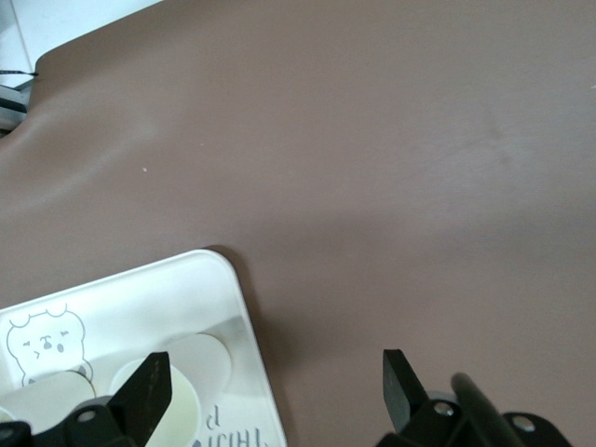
The camera is separated from point 265,318 by 0.33 m.
The camera is separated from point 343,195 by 0.31 m.
The camera is separated from point 436,421 by 0.10 m.
The camera is separated from point 350,338 by 0.31 m.
The camera is separated from point 473,127 by 0.28 m.
